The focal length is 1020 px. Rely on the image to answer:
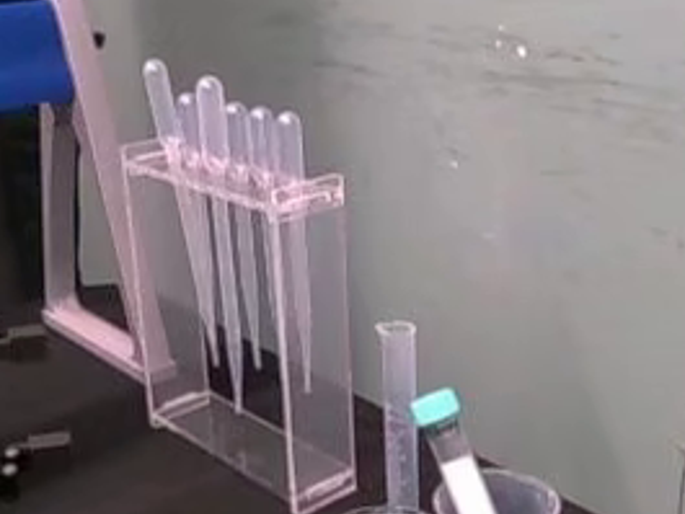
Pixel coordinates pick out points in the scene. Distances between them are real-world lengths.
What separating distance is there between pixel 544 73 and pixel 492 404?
331 mm

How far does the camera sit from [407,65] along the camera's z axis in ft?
3.214

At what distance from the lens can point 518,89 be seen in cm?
87.7

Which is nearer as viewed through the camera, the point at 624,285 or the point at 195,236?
the point at 195,236

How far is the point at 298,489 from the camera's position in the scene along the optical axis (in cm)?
56.7

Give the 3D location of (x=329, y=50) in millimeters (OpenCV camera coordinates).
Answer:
(-14, -216, 1070)

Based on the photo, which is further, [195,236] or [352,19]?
[352,19]

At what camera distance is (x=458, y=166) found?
3.134ft

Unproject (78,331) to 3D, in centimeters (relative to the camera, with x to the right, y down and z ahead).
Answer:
(-21.1, 6.0, 81.1)

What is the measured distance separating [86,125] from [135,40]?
73.8 cm

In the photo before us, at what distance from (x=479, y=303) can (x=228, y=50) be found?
46.7 cm

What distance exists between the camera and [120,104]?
149.5 cm

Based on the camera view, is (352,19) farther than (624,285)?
Yes

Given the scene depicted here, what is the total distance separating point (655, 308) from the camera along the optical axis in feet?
2.674

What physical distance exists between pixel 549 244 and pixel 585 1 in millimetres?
208

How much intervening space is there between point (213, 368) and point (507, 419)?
0.386m

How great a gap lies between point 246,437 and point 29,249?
48.6 cm

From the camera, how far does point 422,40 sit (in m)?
0.954

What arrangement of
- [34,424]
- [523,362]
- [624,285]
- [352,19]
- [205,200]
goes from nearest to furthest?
[205,200], [34,424], [624,285], [523,362], [352,19]

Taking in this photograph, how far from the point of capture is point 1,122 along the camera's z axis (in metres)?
0.994

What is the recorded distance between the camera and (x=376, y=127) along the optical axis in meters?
1.040

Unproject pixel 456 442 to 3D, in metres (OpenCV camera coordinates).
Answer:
(0.051, 0.085, 0.461)

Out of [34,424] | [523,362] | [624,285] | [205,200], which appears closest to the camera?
[205,200]
